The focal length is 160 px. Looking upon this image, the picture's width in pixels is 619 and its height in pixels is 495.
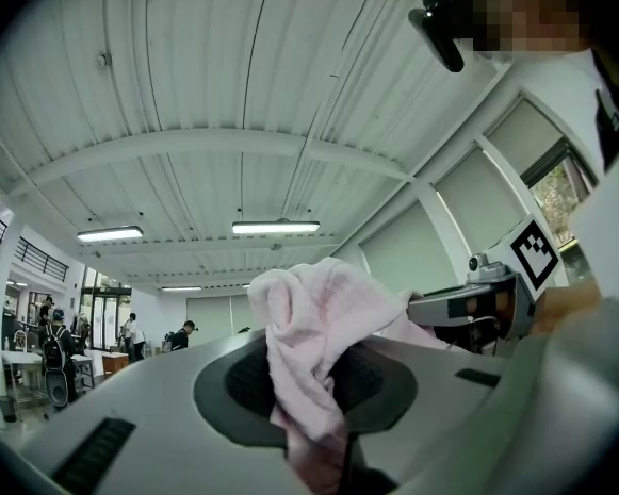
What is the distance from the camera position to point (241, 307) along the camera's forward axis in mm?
4473

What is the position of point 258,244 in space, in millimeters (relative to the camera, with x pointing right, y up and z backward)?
(-937, 57, -2860)

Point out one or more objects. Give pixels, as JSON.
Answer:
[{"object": "cloth", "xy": [308, 344]}]

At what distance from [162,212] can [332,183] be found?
237.5 cm

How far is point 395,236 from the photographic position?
2570 millimetres

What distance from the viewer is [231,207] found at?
2013 mm

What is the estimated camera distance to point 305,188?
2.04 metres

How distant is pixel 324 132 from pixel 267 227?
50.98 inches

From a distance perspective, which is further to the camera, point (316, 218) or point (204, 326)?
point (204, 326)

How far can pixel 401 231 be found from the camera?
246.7 cm

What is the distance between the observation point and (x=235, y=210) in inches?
82.69

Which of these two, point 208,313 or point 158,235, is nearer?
point 158,235

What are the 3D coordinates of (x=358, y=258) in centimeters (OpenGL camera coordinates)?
(102.5, -22.4, -329.9)

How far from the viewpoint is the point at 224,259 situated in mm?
3447

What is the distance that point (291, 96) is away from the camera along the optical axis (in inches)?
39.58

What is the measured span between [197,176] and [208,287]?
395.0 centimetres

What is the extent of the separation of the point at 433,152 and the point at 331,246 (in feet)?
8.24

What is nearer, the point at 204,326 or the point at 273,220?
the point at 273,220
